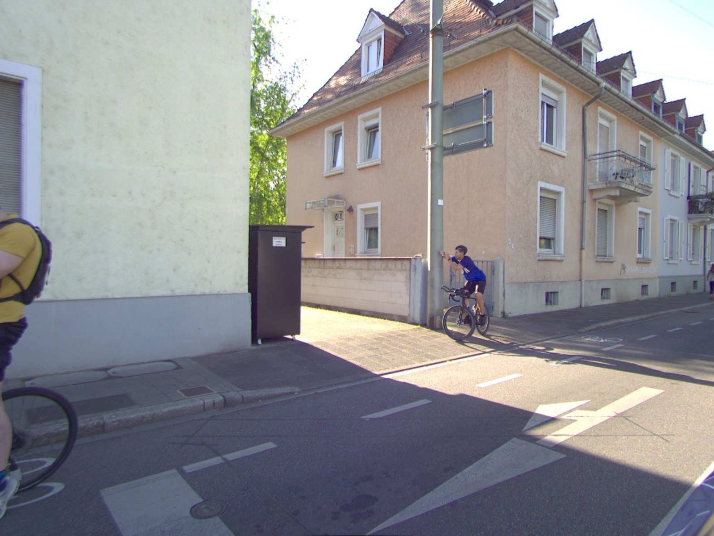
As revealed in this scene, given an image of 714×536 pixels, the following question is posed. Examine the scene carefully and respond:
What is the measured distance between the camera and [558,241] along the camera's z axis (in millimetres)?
14331

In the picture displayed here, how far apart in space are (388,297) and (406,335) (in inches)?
85.6

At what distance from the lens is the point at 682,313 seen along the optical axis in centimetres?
1416

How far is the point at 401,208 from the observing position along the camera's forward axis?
49.7 ft

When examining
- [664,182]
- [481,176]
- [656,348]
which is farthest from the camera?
[664,182]

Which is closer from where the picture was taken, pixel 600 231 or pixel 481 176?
pixel 481 176

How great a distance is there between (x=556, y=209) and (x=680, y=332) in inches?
211

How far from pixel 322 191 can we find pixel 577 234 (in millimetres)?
9916

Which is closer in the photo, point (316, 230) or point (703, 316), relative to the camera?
point (703, 316)

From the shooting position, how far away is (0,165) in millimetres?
5305

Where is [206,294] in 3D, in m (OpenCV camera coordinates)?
(-2.29, 0.39, 6.74)

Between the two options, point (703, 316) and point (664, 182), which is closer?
point (703, 316)

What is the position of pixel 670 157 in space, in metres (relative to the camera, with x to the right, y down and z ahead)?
(14.79, -5.02, 20.77)

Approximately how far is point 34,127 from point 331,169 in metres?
13.2

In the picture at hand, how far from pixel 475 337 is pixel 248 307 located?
4.56 meters

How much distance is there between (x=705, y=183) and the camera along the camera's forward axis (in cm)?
2479

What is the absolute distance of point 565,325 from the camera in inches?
431

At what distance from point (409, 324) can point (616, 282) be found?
37.1ft

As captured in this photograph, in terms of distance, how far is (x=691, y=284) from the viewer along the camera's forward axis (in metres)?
23.3

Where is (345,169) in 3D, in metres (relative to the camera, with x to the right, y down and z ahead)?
(-0.46, -3.72, 17.47)

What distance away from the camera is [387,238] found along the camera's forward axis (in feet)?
51.6

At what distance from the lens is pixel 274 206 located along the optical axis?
2810cm

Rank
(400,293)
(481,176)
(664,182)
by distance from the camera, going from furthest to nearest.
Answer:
(664,182)
(481,176)
(400,293)
